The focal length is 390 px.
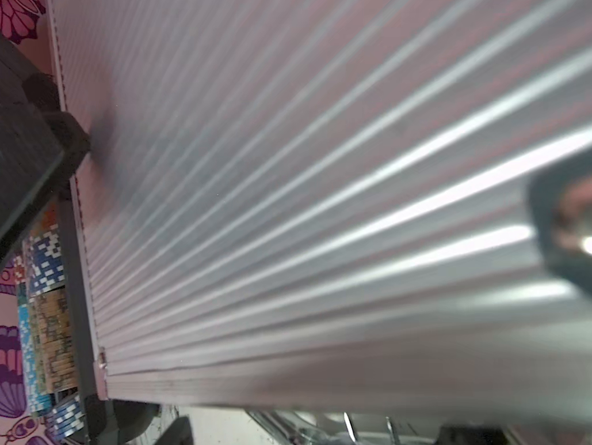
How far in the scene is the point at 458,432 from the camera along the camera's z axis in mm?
86

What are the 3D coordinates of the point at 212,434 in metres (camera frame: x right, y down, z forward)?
(-0.051, 0.122, 0.244)

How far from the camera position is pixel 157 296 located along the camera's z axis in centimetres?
11.4

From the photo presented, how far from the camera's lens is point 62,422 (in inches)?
11.45

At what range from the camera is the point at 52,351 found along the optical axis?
297mm

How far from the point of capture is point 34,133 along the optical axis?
0.112 metres

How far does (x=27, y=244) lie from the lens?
33.5 cm

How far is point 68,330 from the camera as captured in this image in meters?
0.297

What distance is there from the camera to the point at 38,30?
669mm

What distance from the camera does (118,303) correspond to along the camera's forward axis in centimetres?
14.2
